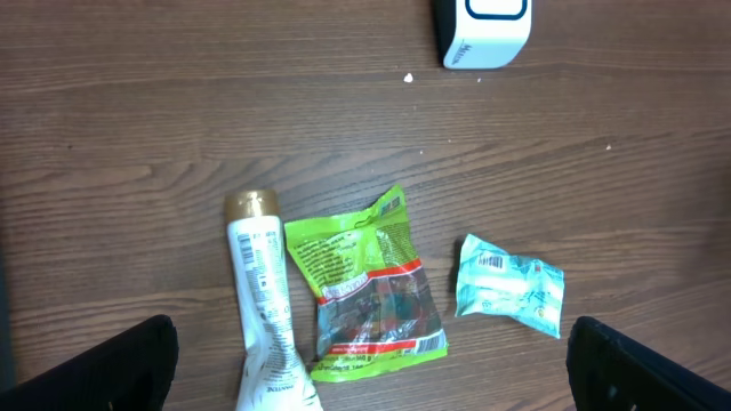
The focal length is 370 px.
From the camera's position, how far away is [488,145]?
43.4cm

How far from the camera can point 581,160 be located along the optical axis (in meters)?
0.456

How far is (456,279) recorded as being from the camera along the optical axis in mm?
397

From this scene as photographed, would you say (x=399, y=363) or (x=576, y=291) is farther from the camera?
(x=576, y=291)

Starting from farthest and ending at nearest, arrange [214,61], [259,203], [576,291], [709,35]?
[709,35] → [576,291] → [214,61] → [259,203]

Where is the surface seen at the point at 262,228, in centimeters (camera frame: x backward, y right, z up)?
(-32.3, -9.2, -1.9)

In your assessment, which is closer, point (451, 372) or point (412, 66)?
point (451, 372)

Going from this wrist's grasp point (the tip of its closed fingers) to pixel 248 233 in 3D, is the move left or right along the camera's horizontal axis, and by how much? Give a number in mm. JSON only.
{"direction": "left", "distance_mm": 102}

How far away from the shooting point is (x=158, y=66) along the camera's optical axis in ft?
1.228

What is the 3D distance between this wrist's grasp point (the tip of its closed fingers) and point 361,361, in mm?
261

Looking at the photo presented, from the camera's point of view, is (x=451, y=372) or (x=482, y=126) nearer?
(x=451, y=372)

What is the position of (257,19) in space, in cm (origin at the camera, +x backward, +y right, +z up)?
(-40.4, -12.1, 20.5)

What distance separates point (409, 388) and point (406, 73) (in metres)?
0.341

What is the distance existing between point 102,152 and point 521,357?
1.549 feet

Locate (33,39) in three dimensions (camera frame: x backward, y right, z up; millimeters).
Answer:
(-356, -323, 162)

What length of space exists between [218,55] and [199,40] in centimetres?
2.5

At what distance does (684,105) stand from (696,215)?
154 mm

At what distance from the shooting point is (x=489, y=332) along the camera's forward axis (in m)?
0.394

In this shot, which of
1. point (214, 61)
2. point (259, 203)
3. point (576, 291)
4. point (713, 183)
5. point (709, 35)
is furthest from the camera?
point (709, 35)

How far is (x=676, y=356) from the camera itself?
43.3 centimetres

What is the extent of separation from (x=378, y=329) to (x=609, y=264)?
29.7cm

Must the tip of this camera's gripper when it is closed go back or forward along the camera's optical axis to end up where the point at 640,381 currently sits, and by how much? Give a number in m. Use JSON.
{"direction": "back", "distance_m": 0.028}

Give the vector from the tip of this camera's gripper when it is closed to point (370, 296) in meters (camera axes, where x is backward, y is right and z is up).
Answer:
(-0.250, 0.004, -0.049)

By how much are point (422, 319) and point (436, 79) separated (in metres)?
0.271

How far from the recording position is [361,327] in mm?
341

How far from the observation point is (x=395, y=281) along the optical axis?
351 mm

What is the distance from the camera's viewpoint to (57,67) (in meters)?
0.356
